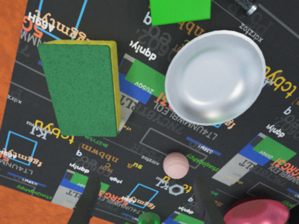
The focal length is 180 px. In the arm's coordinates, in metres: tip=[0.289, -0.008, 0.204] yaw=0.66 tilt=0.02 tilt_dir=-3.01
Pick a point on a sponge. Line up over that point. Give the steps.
Sponge: pixel (83, 86)
Spot straight below the gripper: (149, 107)
Error right in the image: about -0.073 m
Error up in the image: about 0.046 m
Image right, in the arm's axes = (cos(yaw), sin(yaw)) = (cos(0.66), sin(0.66)) = (0.790, 0.613)
Image up, in the arm's axes = (-sin(yaw), cos(yaw)) = (-0.613, 0.790)
Move = error right * image right + error up * image up = -0.073 * (0.790, 0.613) + 0.046 * (-0.613, 0.790) = (-0.086, -0.008) m
Target = tip + move = (0.289, -0.008) + (-0.086, -0.008) = (0.203, -0.016) m
Length of the move = sqrt((-0.086)^2 + (-0.008)^2) = 0.086 m
Lined up already (within 0.02 m)? 0.086 >= 0.02, so no
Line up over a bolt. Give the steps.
Bolt: pixel (248, 6)
Spot straight below the gripper: (149, 107)
Error right in the image: about 0.101 m
Error up in the image: about 0.125 m
Image right, in the arm's axes = (cos(yaw), sin(yaw)) = (cos(0.66), sin(0.66)) = (0.790, 0.613)
Image up, in the arm's axes = (-sin(yaw), cos(yaw)) = (-0.613, 0.790)
Move = error right * image right + error up * image up = 0.101 * (0.790, 0.613) + 0.125 * (-0.613, 0.790) = (0.003, 0.161) m
Target = tip + move = (0.289, -0.008) + (0.003, 0.161) = (0.292, 0.153) m
Length of the move = sqrt(0.003^2 + 0.161^2) = 0.161 m
Lined up already (within 0.02 m)? 0.161 >= 0.02, so no
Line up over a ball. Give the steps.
Ball: pixel (175, 165)
Spot straight below the gripper: (149, 107)
Error right in the image: about 0.040 m
Error up in the image: about -0.076 m
Image right, in the arm's axes = (cos(yaw), sin(yaw)) = (cos(0.66), sin(0.66)) = (0.790, 0.613)
Image up, in the arm's axes = (-sin(yaw), cos(yaw)) = (-0.613, 0.790)
Move = error right * image right + error up * image up = 0.040 * (0.790, 0.613) + (-0.076) * (-0.613, 0.790) = (0.078, -0.036) m
Target = tip + move = (0.289, -0.008) + (0.078, -0.036) = (0.367, -0.044) m
Length of the move = sqrt(0.078^2 + (-0.036)^2) = 0.086 m
Lined up already (within 0.02 m)? 0.086 >= 0.02, so no
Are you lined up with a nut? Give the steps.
Nut: pixel (175, 184)
Spot straight below the gripper: (149, 107)
Error right in the image: about 0.048 m
Error up in the image: about -0.142 m
Image right, in the arm's axes = (cos(yaw), sin(yaw)) = (cos(0.66), sin(0.66)) = (0.790, 0.613)
Image up, in the arm's axes = (-sin(yaw), cos(yaw)) = (-0.613, 0.790)
Move = error right * image right + error up * image up = 0.048 * (0.790, 0.613) + (-0.142) * (-0.613, 0.790) = (0.125, -0.083) m
Target = tip + move = (0.289, -0.008) + (0.125, -0.083) = (0.414, -0.091) m
Length of the move = sqrt(0.125^2 + (-0.083)^2) = 0.150 m
Lined up (within 0.02 m)? 0.150 >= 0.02, so no
